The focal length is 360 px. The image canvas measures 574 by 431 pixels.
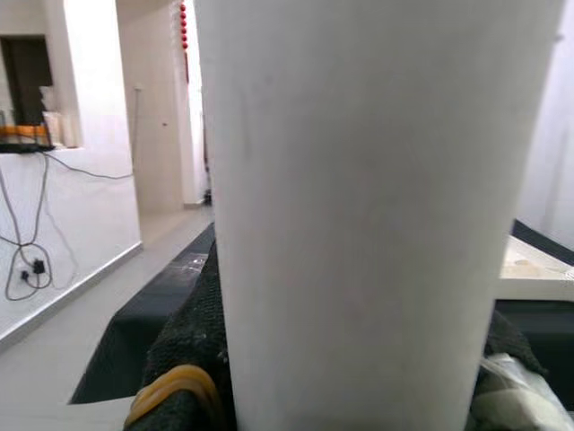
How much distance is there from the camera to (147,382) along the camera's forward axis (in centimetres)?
6.0

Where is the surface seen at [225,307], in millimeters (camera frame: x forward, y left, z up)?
(63, 10, -17)

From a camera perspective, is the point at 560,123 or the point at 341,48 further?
the point at 560,123

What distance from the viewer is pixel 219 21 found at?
47 millimetres

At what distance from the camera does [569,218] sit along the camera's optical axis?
0.788 meters

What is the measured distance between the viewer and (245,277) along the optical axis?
0.057 meters

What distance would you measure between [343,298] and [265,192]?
0.019 m

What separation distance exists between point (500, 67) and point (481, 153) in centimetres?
1.0

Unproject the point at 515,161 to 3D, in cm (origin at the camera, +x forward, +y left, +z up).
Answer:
(5.0, -3.2, 0.6)

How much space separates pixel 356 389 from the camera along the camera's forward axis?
57 millimetres

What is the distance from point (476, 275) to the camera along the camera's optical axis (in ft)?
0.176

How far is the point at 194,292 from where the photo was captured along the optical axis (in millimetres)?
72

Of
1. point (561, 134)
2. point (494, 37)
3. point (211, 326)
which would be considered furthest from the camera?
point (561, 134)

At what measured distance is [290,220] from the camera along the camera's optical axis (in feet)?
0.168

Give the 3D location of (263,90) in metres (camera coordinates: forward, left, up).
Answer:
(0.047, 0.003, 0.015)

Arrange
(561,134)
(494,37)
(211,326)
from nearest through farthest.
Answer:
(494,37) → (211,326) → (561,134)

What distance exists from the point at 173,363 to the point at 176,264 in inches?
24.21

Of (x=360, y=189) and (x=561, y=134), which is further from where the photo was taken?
(x=561, y=134)

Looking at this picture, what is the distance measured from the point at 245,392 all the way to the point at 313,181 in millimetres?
39

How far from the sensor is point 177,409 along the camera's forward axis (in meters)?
0.057

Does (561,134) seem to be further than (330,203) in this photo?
Yes

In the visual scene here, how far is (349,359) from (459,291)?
2.0 centimetres
